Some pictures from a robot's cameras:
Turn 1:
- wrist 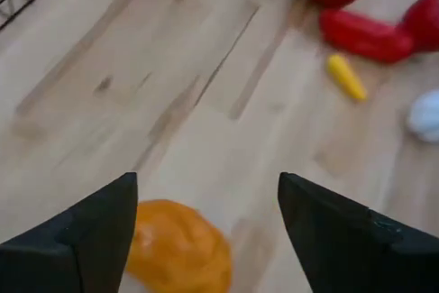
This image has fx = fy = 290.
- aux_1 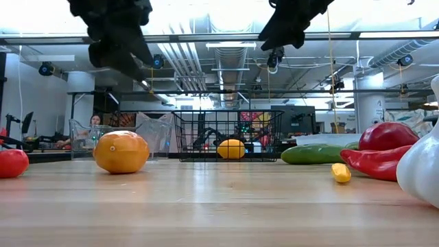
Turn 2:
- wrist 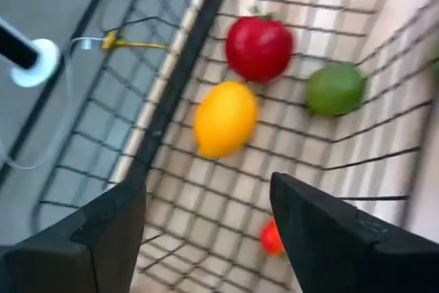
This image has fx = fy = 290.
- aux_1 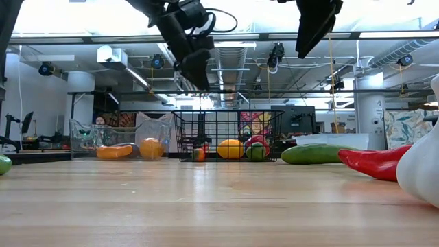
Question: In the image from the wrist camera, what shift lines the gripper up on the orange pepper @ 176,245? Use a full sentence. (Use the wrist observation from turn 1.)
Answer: In the plane at right angles to the fingers, the tool must move to align with the orange pepper @ 176,245 by 1.5 centimetres left and 8.3 centimetres down.

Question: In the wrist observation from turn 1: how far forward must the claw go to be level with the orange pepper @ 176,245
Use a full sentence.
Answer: The orange pepper @ 176,245 lies ahead of the gripper tips, along the gripper axis, by 6.2 centimetres.

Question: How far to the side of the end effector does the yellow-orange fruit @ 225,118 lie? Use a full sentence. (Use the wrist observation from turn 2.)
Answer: The side offset from the fingertips to the yellow-orange fruit @ 225,118 works out to 2.7 centimetres right.

